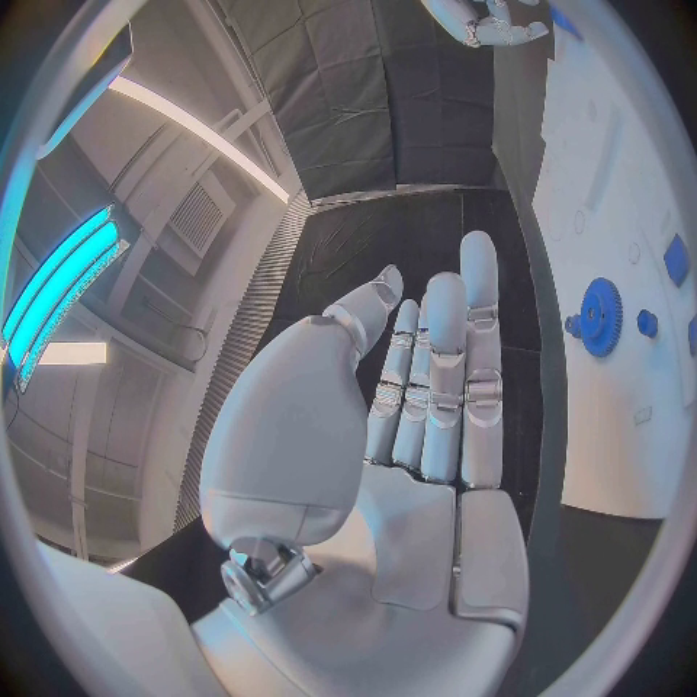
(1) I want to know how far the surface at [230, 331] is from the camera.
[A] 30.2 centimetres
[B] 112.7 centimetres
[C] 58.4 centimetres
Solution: [B] 112.7 centimetres
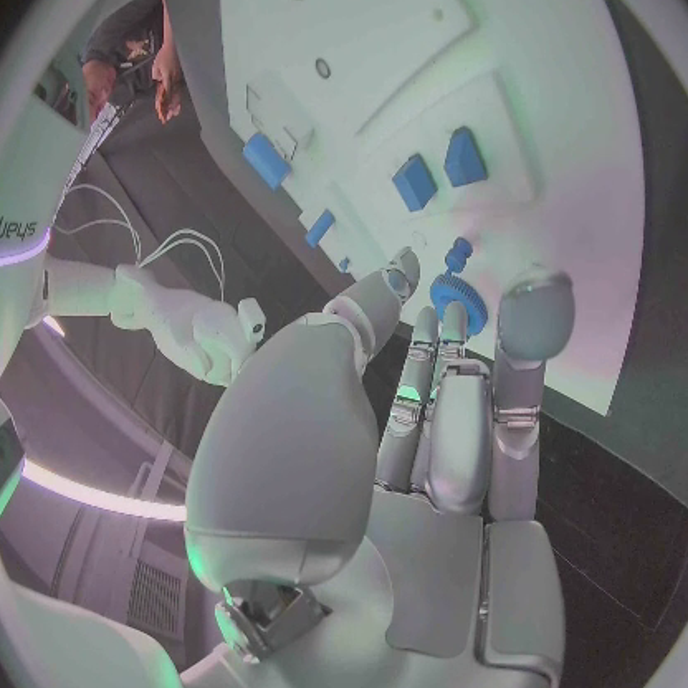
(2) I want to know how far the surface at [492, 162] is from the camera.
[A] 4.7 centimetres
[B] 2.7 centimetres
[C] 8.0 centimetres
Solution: [C] 8.0 centimetres
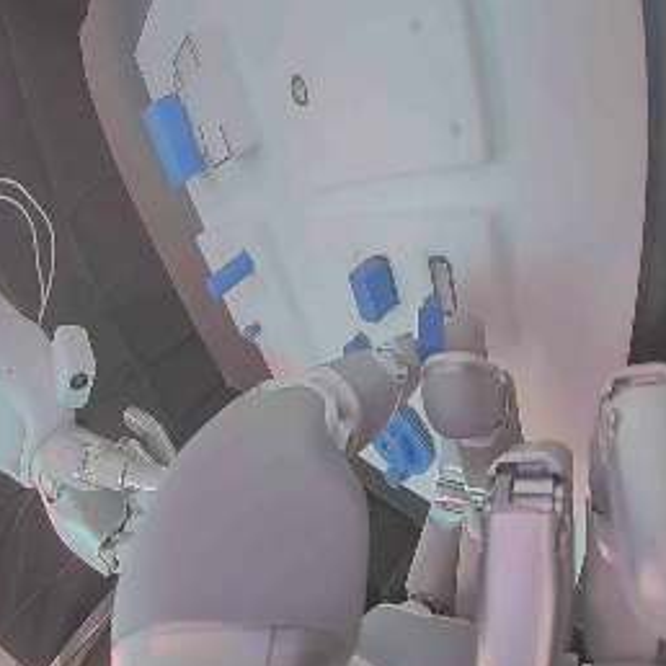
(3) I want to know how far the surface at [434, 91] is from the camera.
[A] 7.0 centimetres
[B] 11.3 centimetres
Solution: [B] 11.3 centimetres
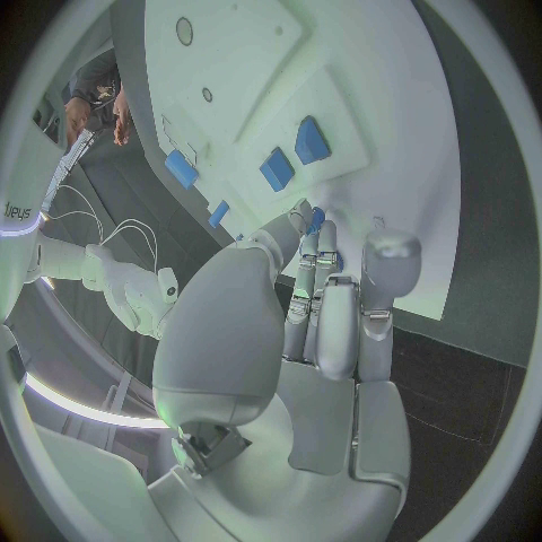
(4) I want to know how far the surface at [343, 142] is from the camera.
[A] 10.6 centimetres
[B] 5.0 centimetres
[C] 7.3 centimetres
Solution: [C] 7.3 centimetres
